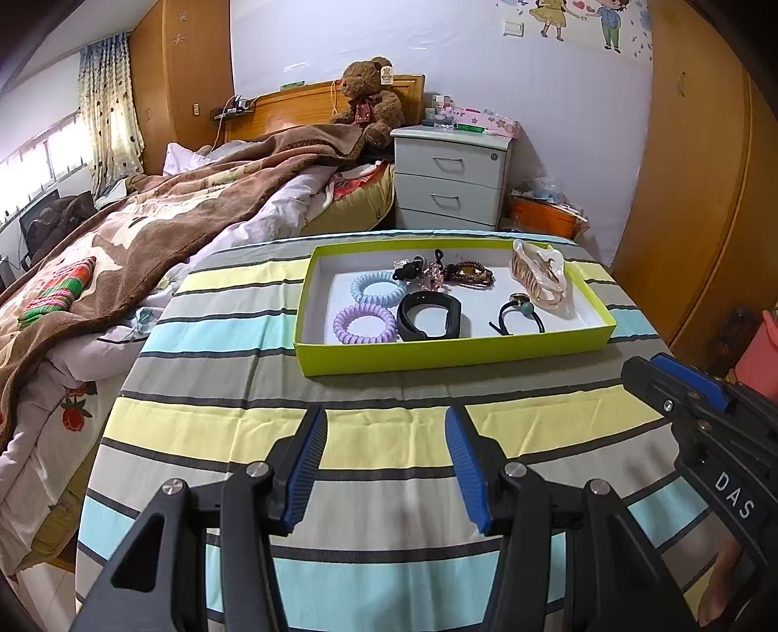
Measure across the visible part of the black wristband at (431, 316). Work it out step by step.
Actual size ≈ 5.2 cm
Edge pixels: (397, 316), (460, 316)
Apparent size = 460 - 397 = 63 px
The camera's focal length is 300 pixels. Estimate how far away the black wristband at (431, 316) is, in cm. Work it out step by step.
Distance from the camera = focal length * actual size / apparent size = 300 * 5.2 / 63 = 24.8 cm
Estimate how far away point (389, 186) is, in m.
1.007
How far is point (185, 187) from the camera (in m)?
0.972
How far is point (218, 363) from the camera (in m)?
0.230
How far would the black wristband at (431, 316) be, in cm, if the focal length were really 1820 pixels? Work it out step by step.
Distance from the camera = focal length * actual size / apparent size = 1820 * 5.2 / 63 = 150.2 cm
